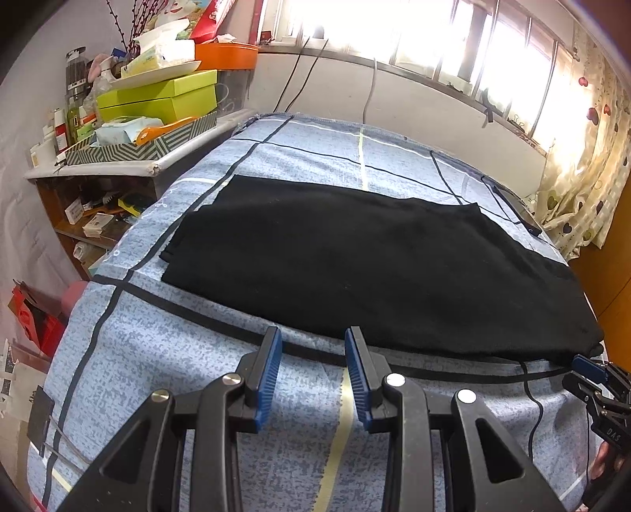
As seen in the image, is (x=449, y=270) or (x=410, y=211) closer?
(x=449, y=270)

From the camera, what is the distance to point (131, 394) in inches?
3.57

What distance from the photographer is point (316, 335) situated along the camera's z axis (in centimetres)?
14.0

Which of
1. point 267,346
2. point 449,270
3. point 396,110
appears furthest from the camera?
point 396,110

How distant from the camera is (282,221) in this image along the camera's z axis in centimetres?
20.1

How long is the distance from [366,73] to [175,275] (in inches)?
28.38

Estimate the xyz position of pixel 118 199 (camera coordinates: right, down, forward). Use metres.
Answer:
(-0.541, -0.199, 0.500)

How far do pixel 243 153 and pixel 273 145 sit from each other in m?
0.057

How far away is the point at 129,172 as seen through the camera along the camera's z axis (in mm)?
293

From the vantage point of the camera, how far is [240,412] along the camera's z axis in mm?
66

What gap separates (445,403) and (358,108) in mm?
752

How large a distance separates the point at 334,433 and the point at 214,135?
541mm

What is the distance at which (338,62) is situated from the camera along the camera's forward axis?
1.643 feet

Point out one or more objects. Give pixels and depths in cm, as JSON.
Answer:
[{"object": "bedsheet", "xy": [166, 355], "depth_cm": 11.3}, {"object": "cluttered shelf", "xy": [118, 166], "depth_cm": 29.0}, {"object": "black pants", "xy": [355, 268], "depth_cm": 18.2}]

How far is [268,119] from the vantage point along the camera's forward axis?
0.447 metres

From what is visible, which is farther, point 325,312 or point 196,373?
point 325,312

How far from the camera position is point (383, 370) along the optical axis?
8.4cm

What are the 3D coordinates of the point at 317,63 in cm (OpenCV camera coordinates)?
(1.8, -59.6, 50.9)
